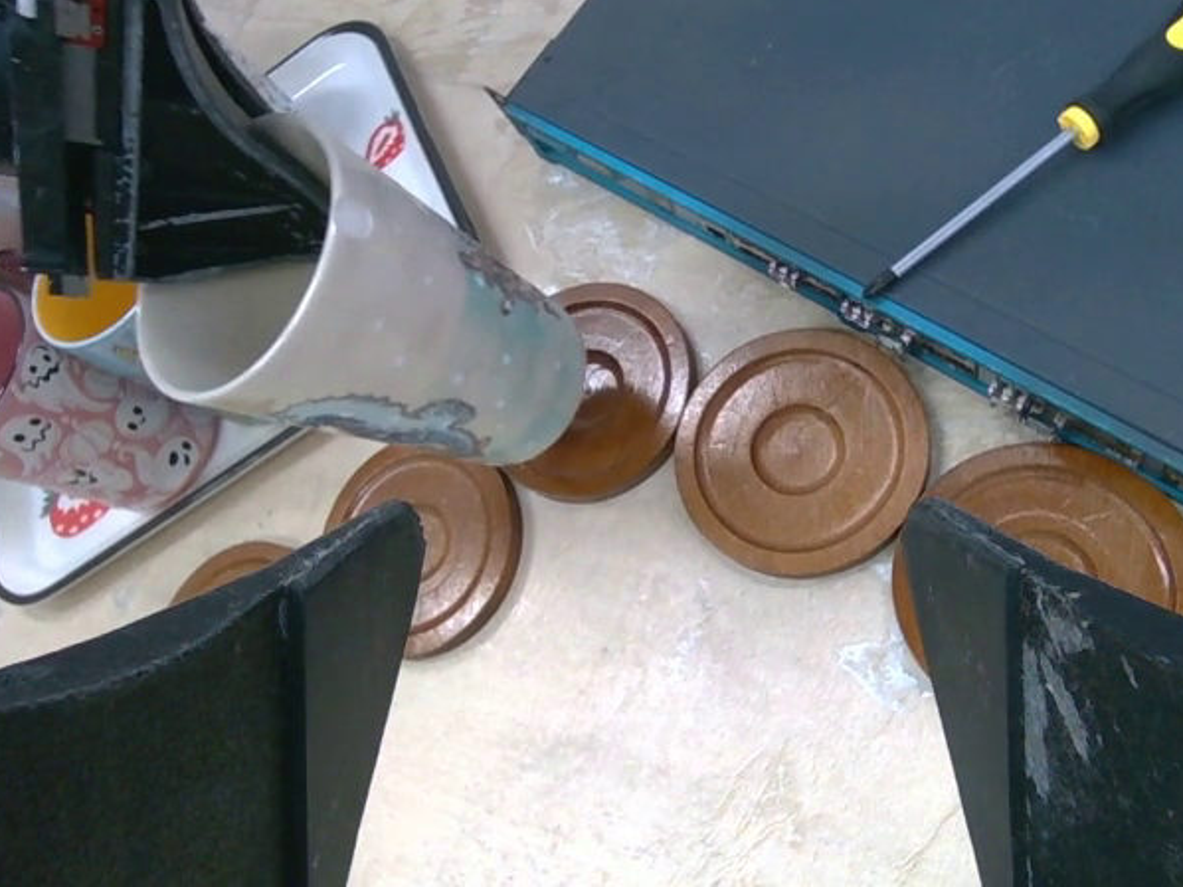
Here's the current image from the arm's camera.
(1) If the pink cup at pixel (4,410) were pushed to the right in the image, would it end up nearer the photo's centre?
Solution: Yes
(2) Was the camera aimed too far right to have the pink cup centred?
Solution: Yes
